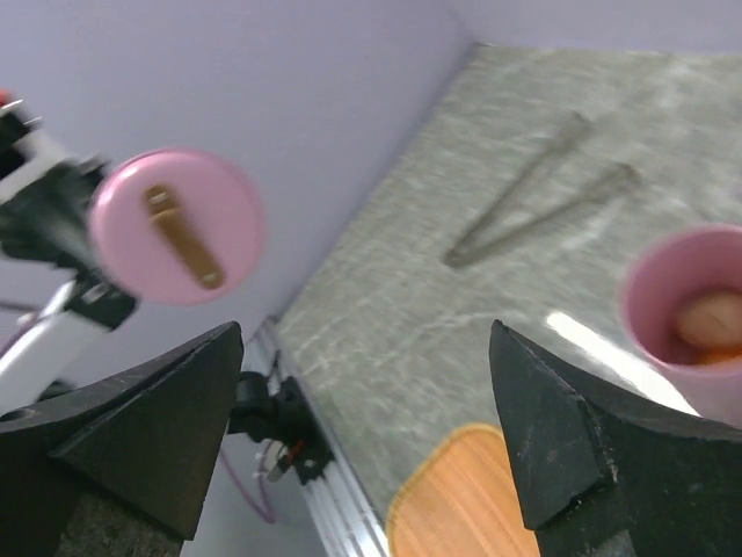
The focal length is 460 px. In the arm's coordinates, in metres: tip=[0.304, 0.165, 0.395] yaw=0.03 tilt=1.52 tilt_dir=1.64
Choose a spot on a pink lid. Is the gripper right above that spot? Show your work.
Pink lid: pixel (217, 197)
Where the gripper would land: (679, 502)
Gap right in the image ≈ -0.130 m
Gap up in the image ≈ 0.146 m
Image right, in the arm's axes = (cos(yaw), sin(yaw)) = (cos(0.03), sin(0.03)) = (1.000, 0.030)
Image up, in the arm's axes = (-sin(yaw), cos(yaw)) = (-0.030, 1.000)
Move = gap right * image right + gap up * image up = -0.130 * (1.000, 0.030) + 0.146 * (-0.030, 1.000) = (-0.134, 0.142) m
New position = tip + move = (0.304, 0.165) + (-0.134, 0.142) = (0.170, 0.307) m
Distance to move = sqrt((-0.134)^2 + 0.142^2) = 0.195 m
Lined up (within 0.02 m)? 0.195 >= 0.02, so no
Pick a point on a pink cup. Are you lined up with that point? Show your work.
Pink cup: pixel (699, 260)
Where the gripper would land: (679, 502)
Gap right in the image ≈ 0.092 m
Gap up in the image ≈ 0.142 m
Image right, in the arm's axes = (cos(yaw), sin(yaw)) = (cos(0.03), sin(0.03)) = (1.000, 0.030)
Image up, in the arm's axes = (-sin(yaw), cos(yaw)) = (-0.030, 1.000)
Move = gap right * image right + gap up * image up = 0.092 * (1.000, 0.030) + 0.142 * (-0.030, 1.000) = (0.088, 0.145) m
New position = tip + move = (0.304, 0.165) + (0.088, 0.145) = (0.392, 0.310) m
Distance to move = sqrt(0.088^2 + 0.145^2) = 0.170 m
Lined up (within 0.02 m)? 0.170 >= 0.02, so no
